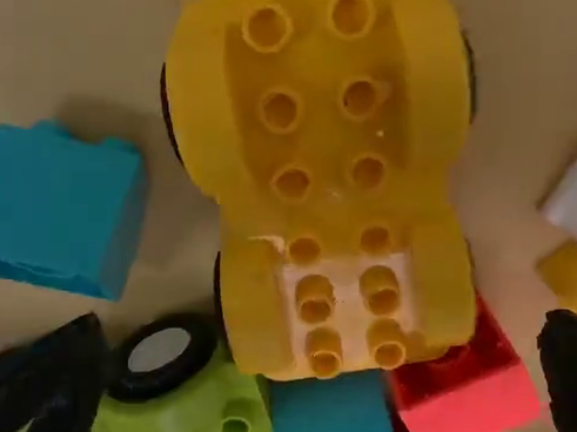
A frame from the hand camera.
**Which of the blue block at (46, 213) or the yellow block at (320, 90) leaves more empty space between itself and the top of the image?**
the blue block

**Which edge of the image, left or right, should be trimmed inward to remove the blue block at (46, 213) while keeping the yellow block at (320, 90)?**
left

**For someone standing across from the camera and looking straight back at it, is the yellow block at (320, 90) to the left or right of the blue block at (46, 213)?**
left

